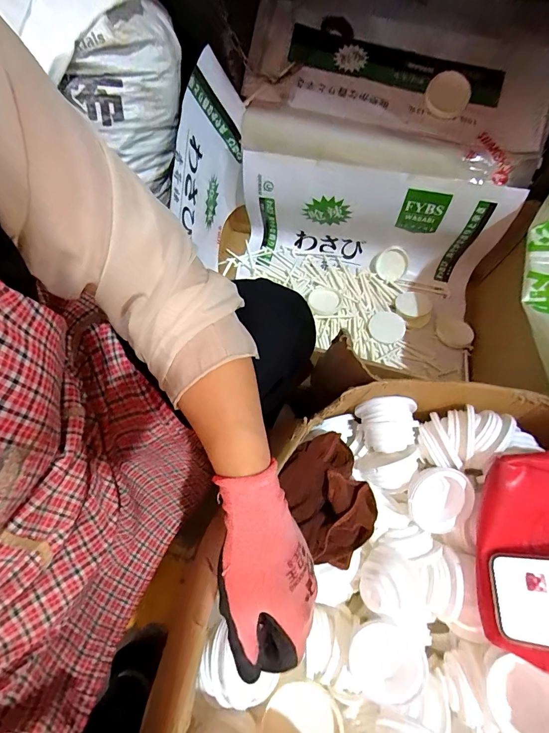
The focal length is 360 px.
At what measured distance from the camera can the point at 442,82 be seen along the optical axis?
2.172ft

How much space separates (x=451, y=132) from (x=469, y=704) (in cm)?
86.6

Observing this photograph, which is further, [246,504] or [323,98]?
[323,98]

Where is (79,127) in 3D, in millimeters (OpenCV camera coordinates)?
(-111, -136, 206)

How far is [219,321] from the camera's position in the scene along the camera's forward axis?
1.000 ft

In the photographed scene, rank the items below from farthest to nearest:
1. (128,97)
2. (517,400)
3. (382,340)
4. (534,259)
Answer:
(382,340) > (534,259) > (128,97) > (517,400)

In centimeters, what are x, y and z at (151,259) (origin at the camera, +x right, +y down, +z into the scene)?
(-9.2, -8.1, 27.0)

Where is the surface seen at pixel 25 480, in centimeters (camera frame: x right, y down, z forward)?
(-18.0, 8.3, 26.0)

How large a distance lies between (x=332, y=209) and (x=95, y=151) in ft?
2.169

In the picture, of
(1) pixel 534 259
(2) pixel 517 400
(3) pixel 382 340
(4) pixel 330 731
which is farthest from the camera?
(3) pixel 382 340

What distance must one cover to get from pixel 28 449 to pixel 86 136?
206 mm

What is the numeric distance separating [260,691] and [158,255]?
41.4 cm

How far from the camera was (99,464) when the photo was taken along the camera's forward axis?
1.274ft

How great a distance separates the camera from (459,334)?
2.831 feet

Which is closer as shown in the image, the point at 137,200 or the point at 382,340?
the point at 137,200

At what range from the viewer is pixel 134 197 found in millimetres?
250

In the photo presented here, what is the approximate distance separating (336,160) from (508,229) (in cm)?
41.6

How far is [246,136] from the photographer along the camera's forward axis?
0.697 m

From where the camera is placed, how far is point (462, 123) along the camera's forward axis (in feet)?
2.234

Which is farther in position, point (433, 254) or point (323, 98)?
point (433, 254)

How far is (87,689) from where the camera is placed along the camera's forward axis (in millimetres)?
364

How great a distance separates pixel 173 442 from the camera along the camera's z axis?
0.422 metres

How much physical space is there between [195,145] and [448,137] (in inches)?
18.85
